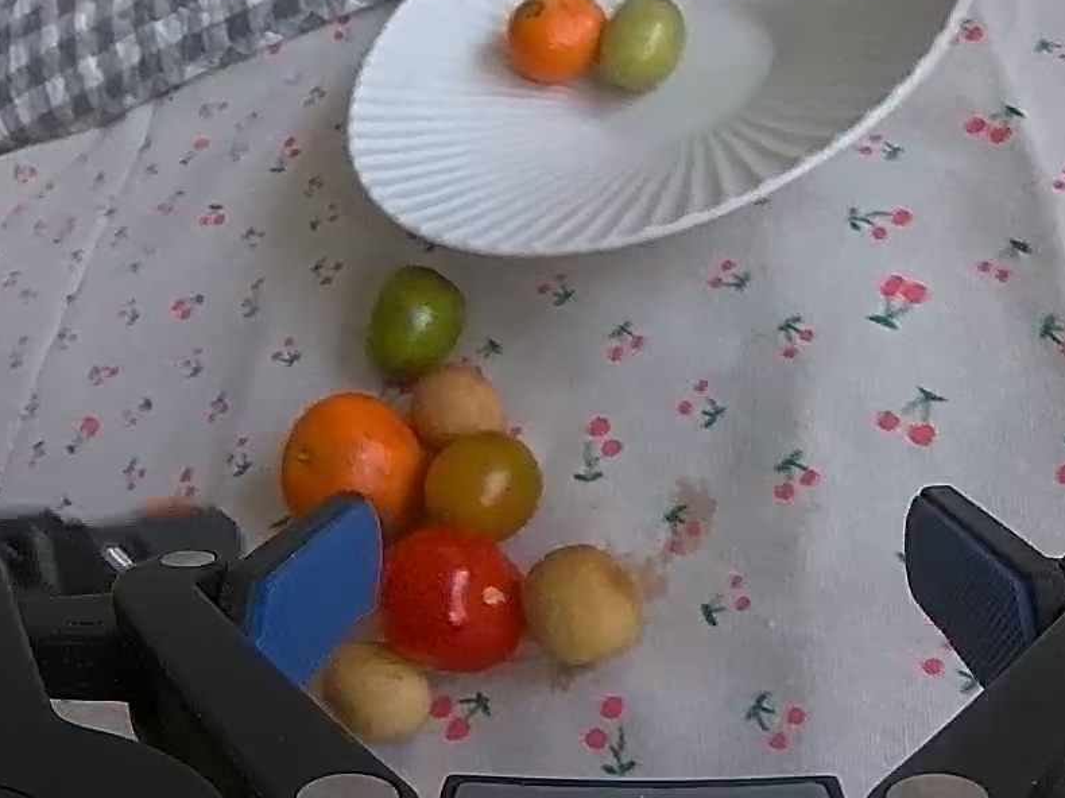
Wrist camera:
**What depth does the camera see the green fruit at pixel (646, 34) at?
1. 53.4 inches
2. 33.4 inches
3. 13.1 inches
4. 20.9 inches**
3

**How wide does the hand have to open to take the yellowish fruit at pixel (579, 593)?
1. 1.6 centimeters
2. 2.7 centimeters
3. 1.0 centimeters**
2

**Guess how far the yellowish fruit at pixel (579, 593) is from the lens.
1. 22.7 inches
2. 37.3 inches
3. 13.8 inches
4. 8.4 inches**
4

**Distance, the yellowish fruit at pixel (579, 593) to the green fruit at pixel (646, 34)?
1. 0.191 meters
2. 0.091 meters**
1

